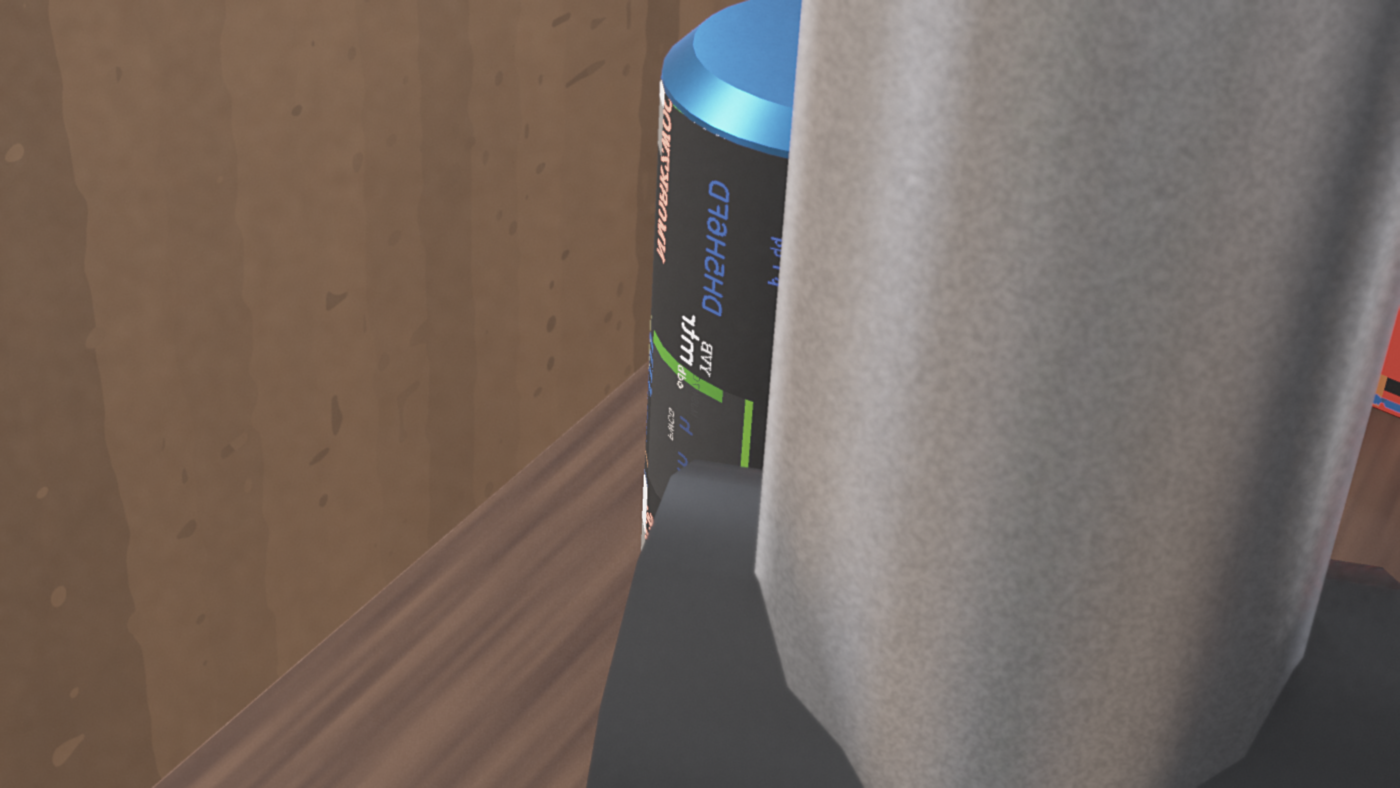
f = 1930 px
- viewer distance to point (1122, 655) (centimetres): 15.2
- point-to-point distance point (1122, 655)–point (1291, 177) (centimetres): 4.2
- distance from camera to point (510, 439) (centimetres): 103.0
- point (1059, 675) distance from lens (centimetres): 15.3
